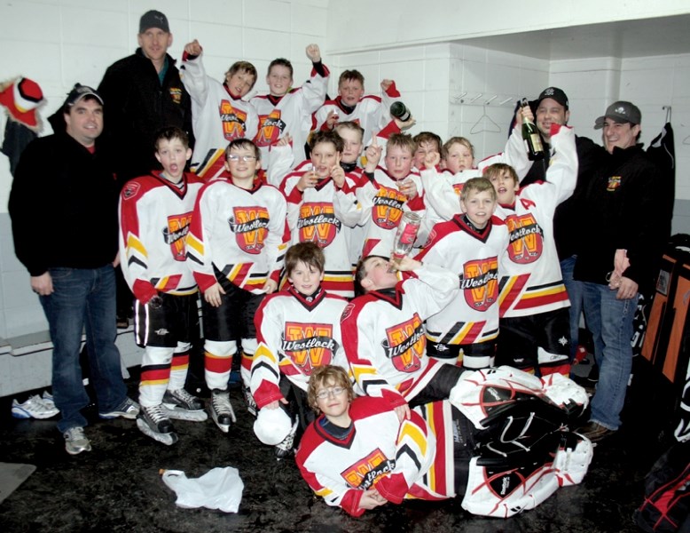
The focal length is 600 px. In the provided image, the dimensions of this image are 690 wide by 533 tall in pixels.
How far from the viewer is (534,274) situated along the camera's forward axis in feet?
11.6

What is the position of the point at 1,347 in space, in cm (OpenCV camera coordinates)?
(-228, 54, 400)

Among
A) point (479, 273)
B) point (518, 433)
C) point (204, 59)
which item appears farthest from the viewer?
point (204, 59)

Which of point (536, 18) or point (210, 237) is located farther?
point (536, 18)

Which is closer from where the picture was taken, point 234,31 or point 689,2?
point 689,2

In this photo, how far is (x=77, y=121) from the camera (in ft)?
10.9

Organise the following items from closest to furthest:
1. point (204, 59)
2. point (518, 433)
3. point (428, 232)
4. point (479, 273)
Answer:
point (518, 433) < point (479, 273) < point (428, 232) < point (204, 59)

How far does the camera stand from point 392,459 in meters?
2.75

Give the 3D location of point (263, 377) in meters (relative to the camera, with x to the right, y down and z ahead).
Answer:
(-0.41, 0.56, 3.07)

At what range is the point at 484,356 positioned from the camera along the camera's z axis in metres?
3.46

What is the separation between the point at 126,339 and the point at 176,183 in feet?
5.06

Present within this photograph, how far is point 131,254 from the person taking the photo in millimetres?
3439

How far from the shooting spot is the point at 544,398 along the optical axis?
9.73 ft

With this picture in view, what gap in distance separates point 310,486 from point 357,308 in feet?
2.89

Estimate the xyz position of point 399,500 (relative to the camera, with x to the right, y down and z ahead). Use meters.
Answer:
(0.25, 1.06, 2.74)

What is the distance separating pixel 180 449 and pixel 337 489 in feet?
3.60

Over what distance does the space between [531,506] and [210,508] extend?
152cm

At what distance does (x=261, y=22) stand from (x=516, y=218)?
3.06 m

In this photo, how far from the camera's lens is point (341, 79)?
16.3ft

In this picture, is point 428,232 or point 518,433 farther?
point 428,232

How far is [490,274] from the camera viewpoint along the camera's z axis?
3387 millimetres

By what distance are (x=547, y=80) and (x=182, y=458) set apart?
4.68 m

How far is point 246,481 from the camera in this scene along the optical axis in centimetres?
310
